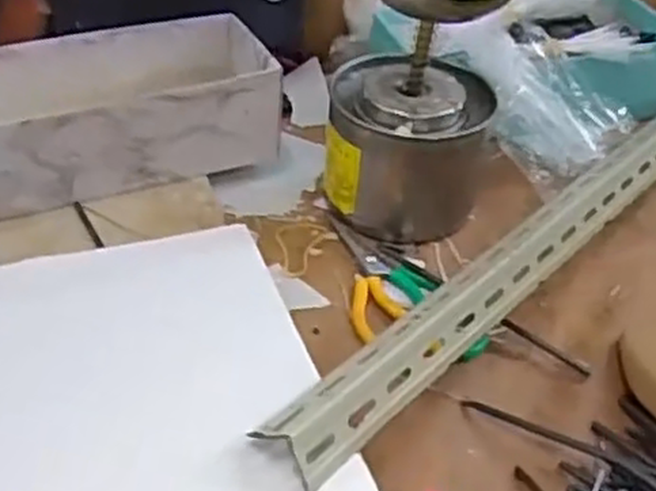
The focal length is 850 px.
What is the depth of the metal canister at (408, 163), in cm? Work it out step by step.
Edges: (408, 55), (408, 243)
Actual size ≈ 16.5 cm
Size in pixels = 243 - 55 = 188 px
Distance = focal length · actual size / size in pixels = 850 · 16.5 / 188 = 74.6 cm
